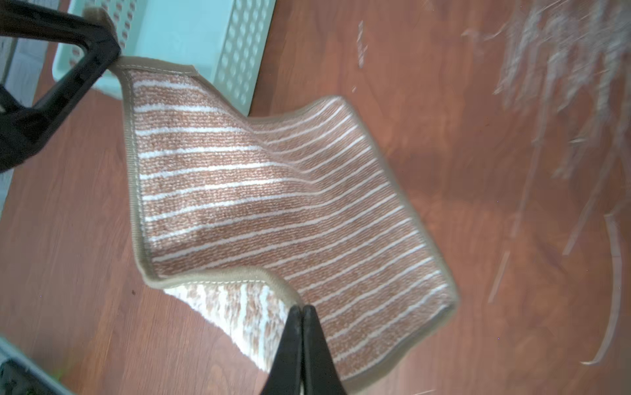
**Question:** So which is further, pixel <77, 253> or pixel <565, 210>?
a) pixel <565, 210>
b) pixel <77, 253>
**Answer:** b)

**Question:** how far away is pixel <146, 87> from the camera in this shot
a) 5.8 inches
b) 2.7 inches
**Answer:** a)

**Question:** What's the difference between how far pixel <295, 78> is and how far pixel <502, 80> is from the camera?
a) 7.3 inches
b) 4.3 inches
c) 2.5 inches
**Answer:** c)

**Question:** Compute the norm of the vector from pixel <146, 87> to pixel <502, 80>.
a) 23.9 inches
b) 12.3 inches
c) 6.3 inches
d) 46.6 inches
**Answer:** b)

**Question:** Give the range difference of pixel <305, 68> relative to the square dishcloth located at <272, 205>.
a) 1.7 inches
b) 2.5 inches
c) 3.8 inches
d) 5.8 inches
**Answer:** c)

**Question:** Distance from the square dishcloth located at <272, 205> to pixel <508, 108>?
a) 9.5 inches
b) 5.8 inches
**Answer:** a)

**Question:** Give me the depth of pixel <508, 108>.
a) 8.4 inches
b) 15.5 inches
**Answer:** a)

